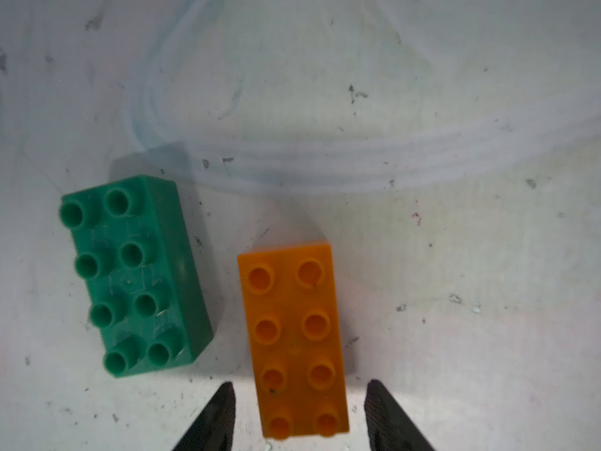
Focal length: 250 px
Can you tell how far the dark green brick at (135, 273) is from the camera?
About 8.8cm.

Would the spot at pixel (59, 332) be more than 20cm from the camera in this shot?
no

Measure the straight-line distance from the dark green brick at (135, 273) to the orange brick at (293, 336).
It's about 5.9cm.

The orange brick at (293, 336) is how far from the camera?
Close to 8.4cm.

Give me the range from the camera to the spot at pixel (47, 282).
It's roughly 11.2cm from the lens.

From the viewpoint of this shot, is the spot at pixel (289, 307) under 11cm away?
yes

